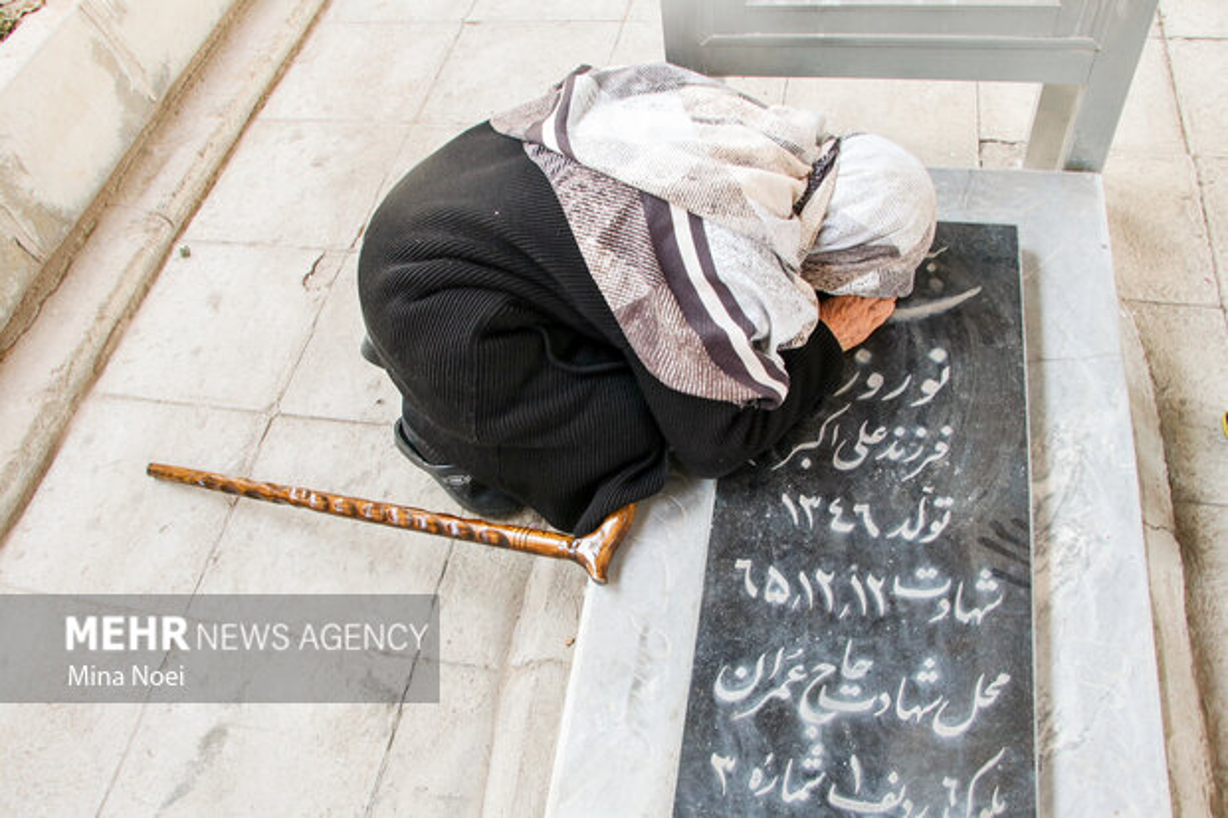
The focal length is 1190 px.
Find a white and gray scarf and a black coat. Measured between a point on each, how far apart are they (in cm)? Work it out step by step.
White and gray scarf: pixel (721, 218), depth: about 158.2 cm
Black coat: pixel (537, 345), depth: about 169.0 cm
Gap across the image: about 30.0 cm
Depth gap = 169.0 - 158.2 = 10.8 cm
Total distance = sqrt(gap across the image^2 + depth gap^2) = sqrt(30.0^2 + 10.8^2) = 31.9 cm
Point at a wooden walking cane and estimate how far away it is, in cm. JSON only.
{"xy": [426, 519], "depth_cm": 198.5}
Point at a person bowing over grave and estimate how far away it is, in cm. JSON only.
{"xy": [628, 286], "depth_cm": 160.6}
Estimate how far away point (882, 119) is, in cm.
267.8
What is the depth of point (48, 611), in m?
2.225
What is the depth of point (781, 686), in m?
1.647
